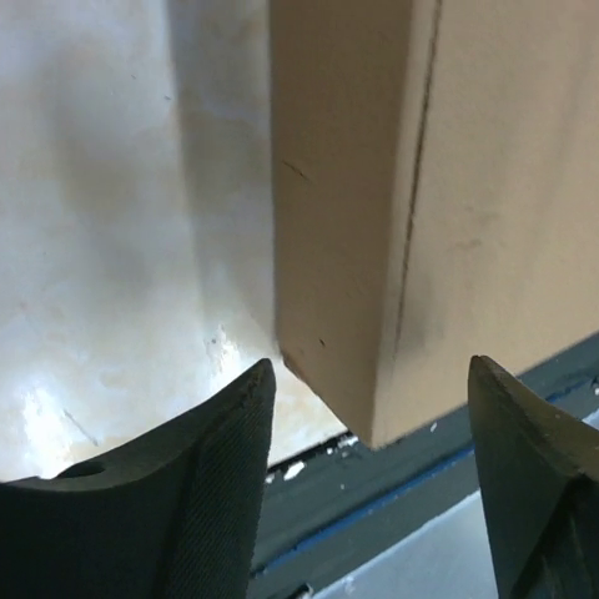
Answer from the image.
the cardboard seen at [532, 144] left/right of gripper:
right
remaining gripper advance to the cardboard seen at [532, 144] (metres):
0.048
